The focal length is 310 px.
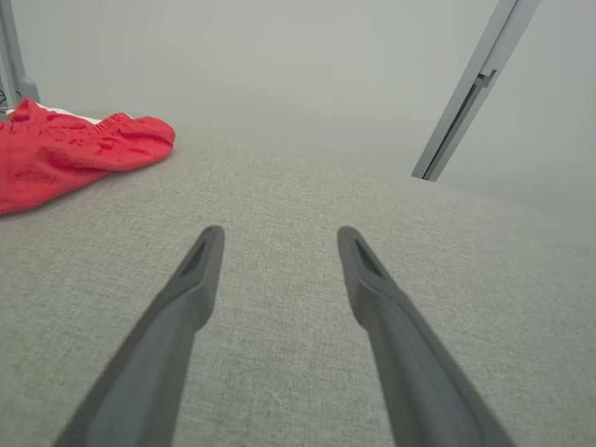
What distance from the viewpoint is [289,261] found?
0.759 ft

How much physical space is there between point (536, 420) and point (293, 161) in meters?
0.315

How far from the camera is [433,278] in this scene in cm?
24.9

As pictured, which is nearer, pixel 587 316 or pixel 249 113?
pixel 587 316

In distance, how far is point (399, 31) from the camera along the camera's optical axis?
0.571m

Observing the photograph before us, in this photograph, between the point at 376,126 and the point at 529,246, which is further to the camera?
the point at 376,126

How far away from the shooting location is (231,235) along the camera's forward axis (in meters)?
0.239

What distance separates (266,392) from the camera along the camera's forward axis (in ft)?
0.523

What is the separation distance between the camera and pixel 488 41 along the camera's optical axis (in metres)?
0.564

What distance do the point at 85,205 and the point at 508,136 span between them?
783 mm

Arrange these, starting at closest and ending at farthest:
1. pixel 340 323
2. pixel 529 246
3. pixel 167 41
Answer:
pixel 340 323
pixel 529 246
pixel 167 41

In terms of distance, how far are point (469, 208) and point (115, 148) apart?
397 mm

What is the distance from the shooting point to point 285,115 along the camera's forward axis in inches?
27.29

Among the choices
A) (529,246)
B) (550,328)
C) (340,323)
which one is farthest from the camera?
(529,246)

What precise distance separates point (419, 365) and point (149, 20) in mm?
787

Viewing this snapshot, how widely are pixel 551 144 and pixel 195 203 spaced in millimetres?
776

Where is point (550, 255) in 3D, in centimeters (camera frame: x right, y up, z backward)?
(26.8, -3.4, -32.1)

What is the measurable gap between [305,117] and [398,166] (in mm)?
252

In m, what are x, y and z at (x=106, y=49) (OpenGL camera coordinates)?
(-0.433, 0.393, -0.654)

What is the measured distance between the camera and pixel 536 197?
736 millimetres

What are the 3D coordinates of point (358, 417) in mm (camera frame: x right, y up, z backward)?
(32, -101, -160)

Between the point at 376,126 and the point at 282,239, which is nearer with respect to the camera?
the point at 282,239

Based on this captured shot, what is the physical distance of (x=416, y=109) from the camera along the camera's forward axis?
655 mm
